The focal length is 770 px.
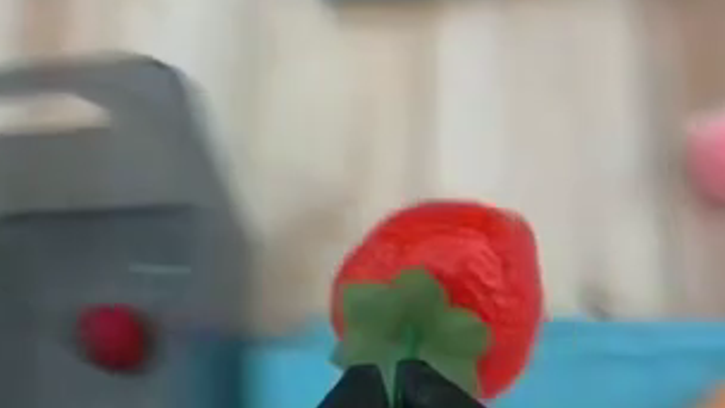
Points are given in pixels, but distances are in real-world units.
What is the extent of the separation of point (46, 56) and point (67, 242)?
0.09 meters

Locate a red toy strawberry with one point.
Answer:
(449, 285)

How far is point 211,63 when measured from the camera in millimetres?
308

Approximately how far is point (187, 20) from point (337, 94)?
75 mm

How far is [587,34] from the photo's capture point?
29.0 centimetres

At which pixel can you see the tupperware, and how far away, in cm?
(58,280), 27.7 cm

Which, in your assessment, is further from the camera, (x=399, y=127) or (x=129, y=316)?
(x=399, y=127)

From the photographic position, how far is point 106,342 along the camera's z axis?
24.7 cm

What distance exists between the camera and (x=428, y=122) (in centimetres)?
28.5

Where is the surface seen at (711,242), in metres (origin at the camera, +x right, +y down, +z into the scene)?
(0.112, 0.013, 0.254)

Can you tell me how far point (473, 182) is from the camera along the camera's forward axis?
274 mm

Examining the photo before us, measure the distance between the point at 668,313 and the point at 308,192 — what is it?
127 mm

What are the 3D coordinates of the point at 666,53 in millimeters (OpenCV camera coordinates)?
(106, -52, 282)

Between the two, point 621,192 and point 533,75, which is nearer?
point 621,192

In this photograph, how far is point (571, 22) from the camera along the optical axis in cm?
29.2

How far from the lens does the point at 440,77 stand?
291mm

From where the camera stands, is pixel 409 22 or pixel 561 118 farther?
pixel 409 22

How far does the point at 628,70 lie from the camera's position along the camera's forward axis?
0.925 feet
